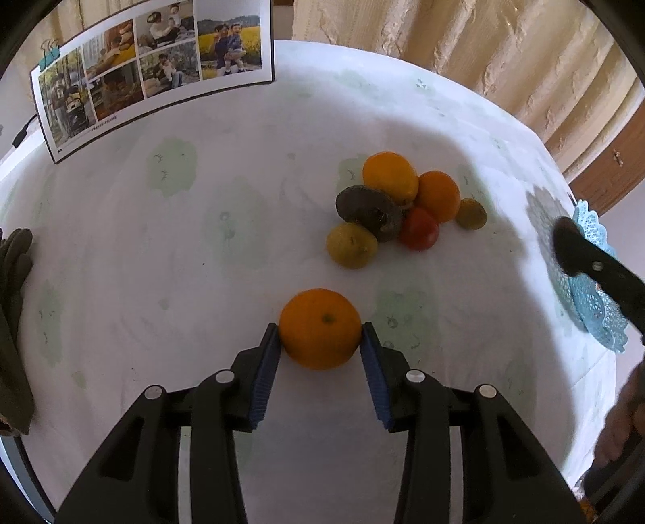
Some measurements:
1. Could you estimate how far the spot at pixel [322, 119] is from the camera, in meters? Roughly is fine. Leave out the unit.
0.20
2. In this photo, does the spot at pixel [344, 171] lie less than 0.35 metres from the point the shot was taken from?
yes
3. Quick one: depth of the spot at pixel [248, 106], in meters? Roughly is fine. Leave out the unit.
0.20
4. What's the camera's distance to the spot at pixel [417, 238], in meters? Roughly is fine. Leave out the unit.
0.15
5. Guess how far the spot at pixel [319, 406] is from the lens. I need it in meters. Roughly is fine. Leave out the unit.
0.12
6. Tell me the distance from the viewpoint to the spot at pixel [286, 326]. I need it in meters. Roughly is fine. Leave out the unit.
0.11
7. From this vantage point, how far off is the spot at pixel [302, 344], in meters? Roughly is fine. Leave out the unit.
0.10
